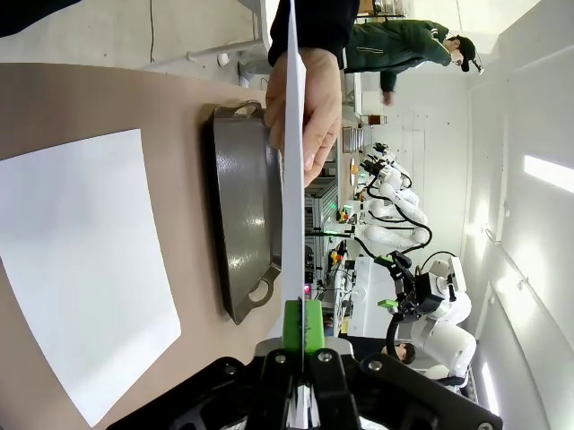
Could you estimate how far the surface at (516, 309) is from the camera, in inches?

112.3

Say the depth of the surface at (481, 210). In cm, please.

425.0

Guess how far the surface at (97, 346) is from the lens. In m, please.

0.298

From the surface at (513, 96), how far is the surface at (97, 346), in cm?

414.8

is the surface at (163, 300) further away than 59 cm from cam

nope

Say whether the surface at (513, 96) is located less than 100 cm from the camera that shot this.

nope

